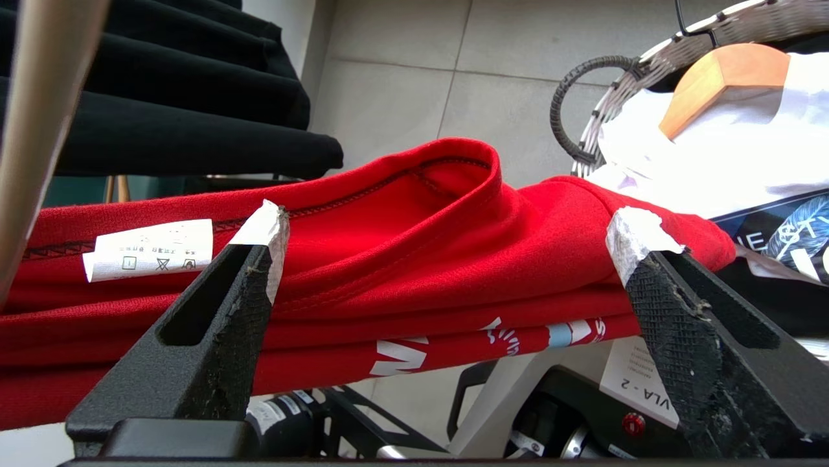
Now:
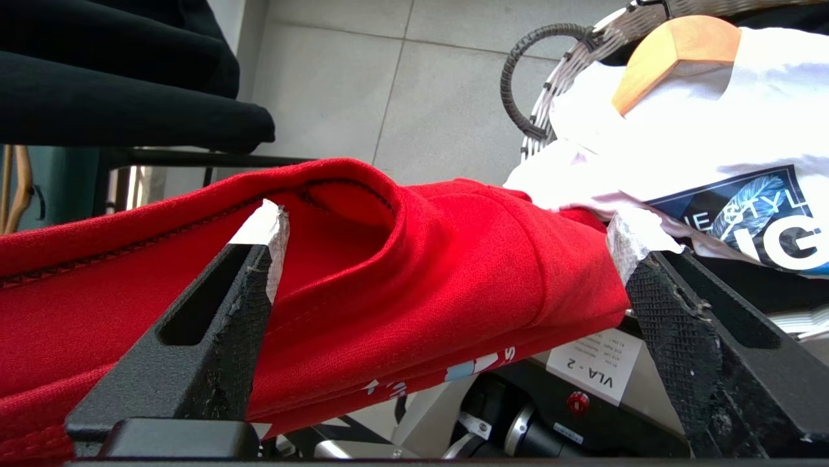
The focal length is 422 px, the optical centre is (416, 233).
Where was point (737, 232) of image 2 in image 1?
[794, 252]
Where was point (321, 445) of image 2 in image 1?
[382, 449]
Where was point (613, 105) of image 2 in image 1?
[661, 130]
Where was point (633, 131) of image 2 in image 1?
[684, 155]
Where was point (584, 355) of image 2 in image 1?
[638, 375]
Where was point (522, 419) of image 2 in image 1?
[575, 440]
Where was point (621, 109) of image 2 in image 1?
[669, 134]
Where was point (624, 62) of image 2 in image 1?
[672, 89]
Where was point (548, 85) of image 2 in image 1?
[596, 113]
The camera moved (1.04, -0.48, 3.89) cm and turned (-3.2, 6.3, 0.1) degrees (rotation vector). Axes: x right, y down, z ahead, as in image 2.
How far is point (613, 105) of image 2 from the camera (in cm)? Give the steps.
Same point in image 1: (661, 130)
Lens distortion: small
Without the rotation = (661, 130) rotated by (3.2, -6.3, -0.1) degrees = (605, 111)
Parallax in x = 605 - 613 = -8 px, too small to triangulate
Estimated depth ~ 45.6 cm
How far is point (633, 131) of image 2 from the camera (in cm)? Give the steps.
Same point in image 1: (684, 155)
Lens distortion: small
Without the rotation = (684, 155) rotated by (3.2, -6.3, -0.1) degrees = (625, 135)
Parallax in x = 625 - 633 = -8 px, too small to triangulate
Estimated depth ~ 44.2 cm
